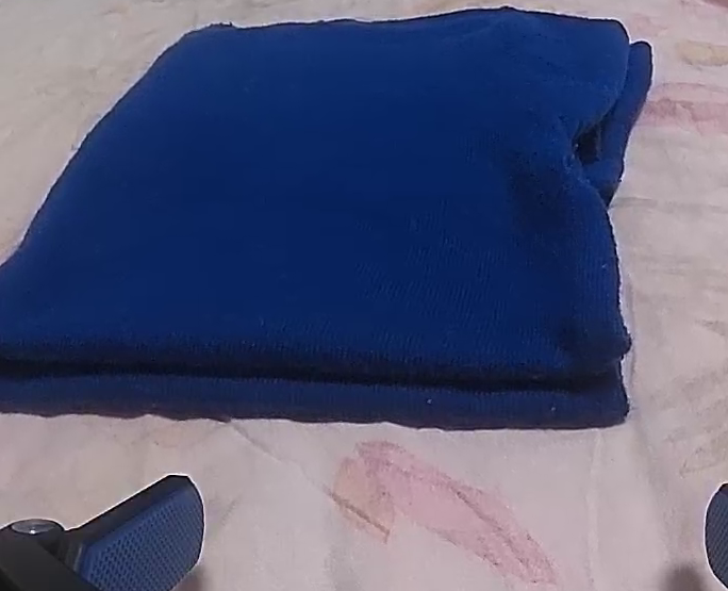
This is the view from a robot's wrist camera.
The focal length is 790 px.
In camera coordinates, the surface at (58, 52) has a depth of 52.1 cm.
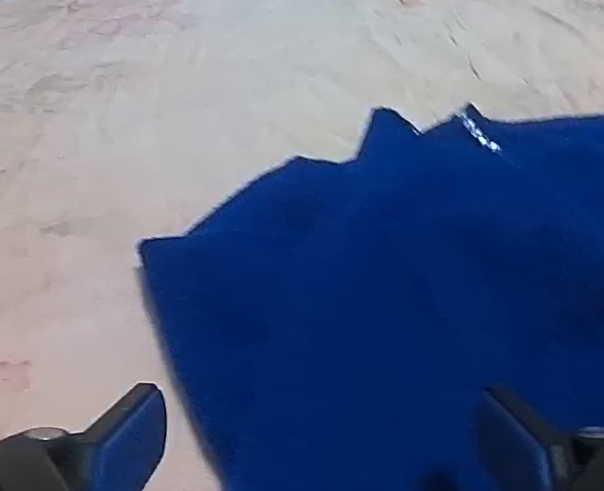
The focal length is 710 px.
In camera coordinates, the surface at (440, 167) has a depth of 29.0 cm.
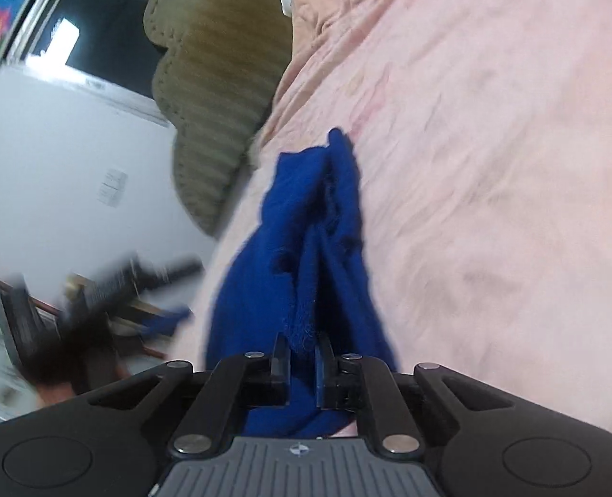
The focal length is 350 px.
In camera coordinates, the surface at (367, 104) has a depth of 27.0 cm.
